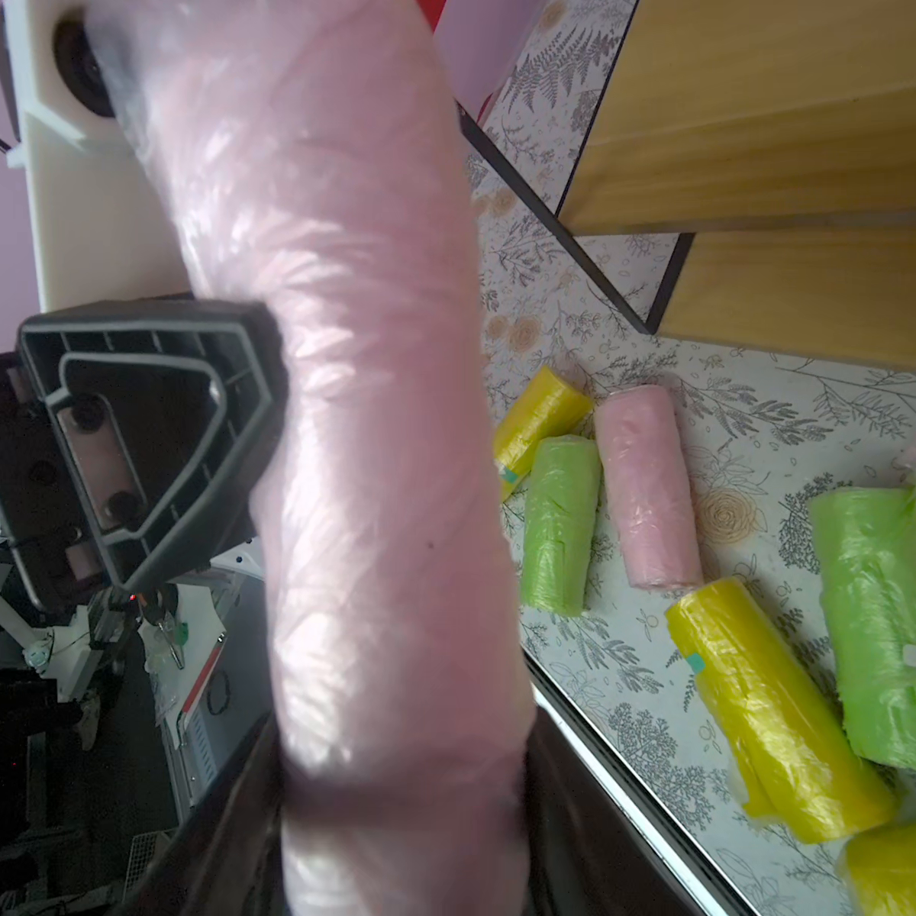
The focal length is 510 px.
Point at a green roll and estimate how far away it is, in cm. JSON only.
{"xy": [888, 605], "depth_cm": 27.1}
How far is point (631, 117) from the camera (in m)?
0.31
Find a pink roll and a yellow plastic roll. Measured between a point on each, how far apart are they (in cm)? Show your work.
Pink roll: pixel (648, 488), depth ≈ 37.4 cm
Yellow plastic roll: pixel (811, 787), depth ≈ 27.7 cm
Offset across the image ≈ 15.0 cm
Depth offset = 37.4 - 27.7 = 9.7 cm
Total distance = sqrt(offset across the image^2 + depth offset^2) = sqrt(15.0^2 + 9.7^2) = 17.9 cm
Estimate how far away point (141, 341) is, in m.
0.10
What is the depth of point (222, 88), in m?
0.07
